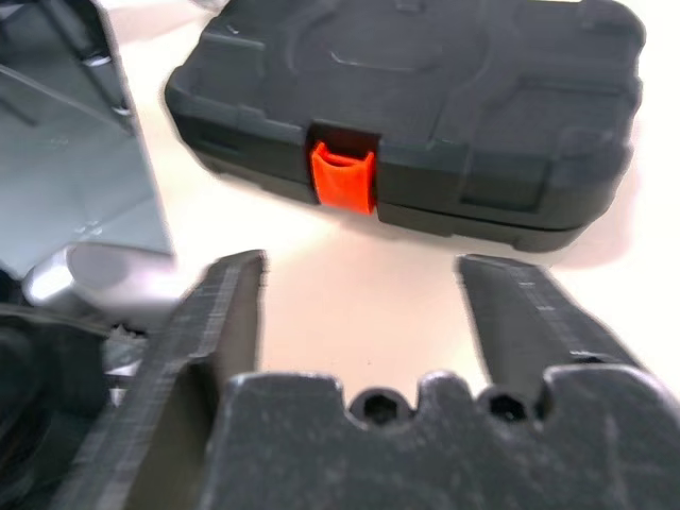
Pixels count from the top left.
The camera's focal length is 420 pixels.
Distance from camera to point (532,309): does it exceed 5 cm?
yep

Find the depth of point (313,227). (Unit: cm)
approx. 23.3 cm

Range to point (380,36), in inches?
approx. 8.8 in

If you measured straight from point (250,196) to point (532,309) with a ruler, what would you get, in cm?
approx. 20.4 cm

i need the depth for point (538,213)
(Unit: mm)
approx. 180 mm

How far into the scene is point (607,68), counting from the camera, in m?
approx. 0.192 m

